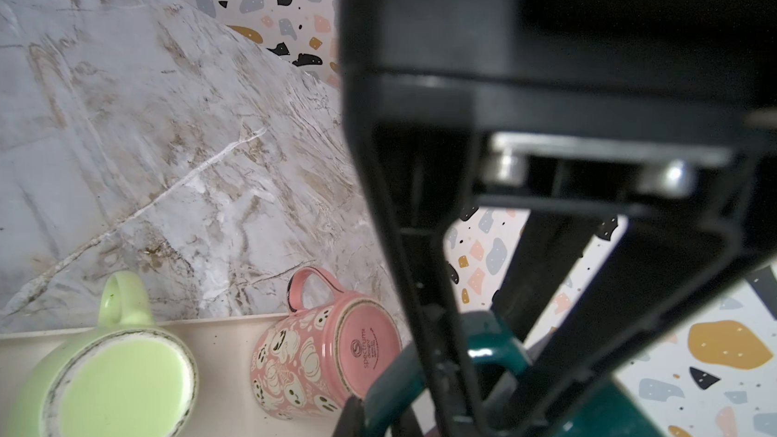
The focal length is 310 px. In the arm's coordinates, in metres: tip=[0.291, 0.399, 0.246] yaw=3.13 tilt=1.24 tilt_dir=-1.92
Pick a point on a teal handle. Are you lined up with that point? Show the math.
Teal handle: pixel (386, 389)
Where the gripper would land if it went straight down: (374, 411)
Offset right in the image ≈ -0.011 m (measured in the arm's xy plane; from this camera angle, the point appears right of the landing spot)
Offset up in the image ≈ 0.002 m
Image right, in the arm's axes = (cos(yaw), sin(yaw)) = (cos(3.13), sin(3.13)) = (-1.000, 0.012)
Image up, in the arm's axes = (-sin(yaw), cos(yaw)) = (-0.012, -1.000)
Move = offset right × image right + offset up × image up = -0.011 × (-1.000, 0.012) + 0.002 × (-0.012, -1.000) = (0.011, -0.002) m
Target = tip + move = (0.291, 0.399) + (0.011, -0.002) = (0.302, 0.397) m
Length of the move = √(0.011² + (-0.002)²) = 0.011 m
Lined up (within 0.02 m)? 0.011 < 0.02, so yes
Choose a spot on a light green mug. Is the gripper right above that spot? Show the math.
Light green mug: pixel (106, 399)
Where the gripper would land if it went straight down: (374, 411)
Offset right in the image ≈ -0.053 m
Offset up in the image ≈ 0.012 m
Image right, in the arm's axes = (cos(yaw), sin(yaw)) = (cos(3.13), sin(3.13)) = (-1.000, 0.012)
Image up, in the arm's axes = (-sin(yaw), cos(yaw)) = (-0.012, -1.000)
Move = offset right × image right + offset up × image up = -0.053 × (-1.000, 0.012) + 0.012 × (-0.012, -1.000) = (0.053, -0.013) m
Target = tip + move = (0.291, 0.399) + (0.053, -0.013) = (0.344, 0.386) m
Length of the move = √(0.053² + (-0.013)²) = 0.055 m
Lined up (within 0.02 m)? 0.055 ≥ 0.02, so no
